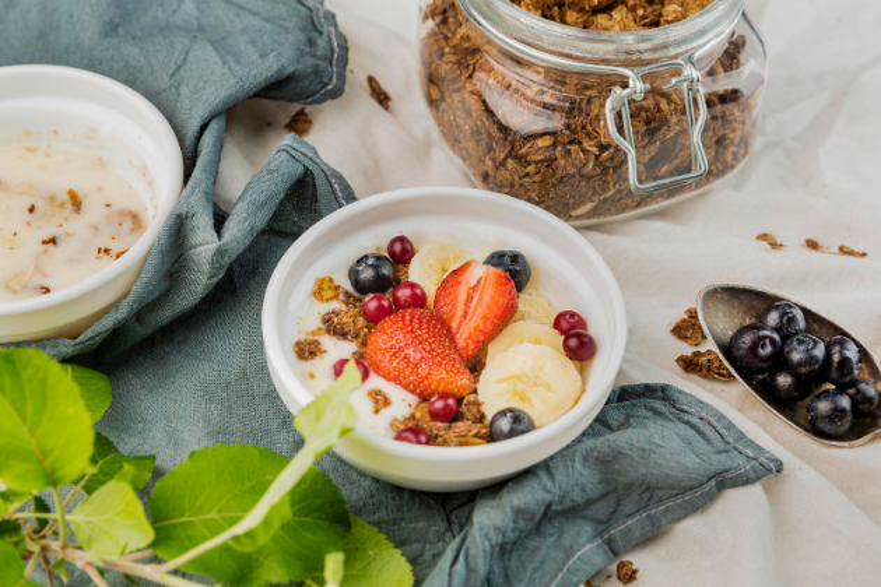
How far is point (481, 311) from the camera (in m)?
0.532
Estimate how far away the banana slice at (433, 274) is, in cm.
55.4
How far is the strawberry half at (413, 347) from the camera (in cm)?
52.1
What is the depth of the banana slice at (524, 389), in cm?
51.4
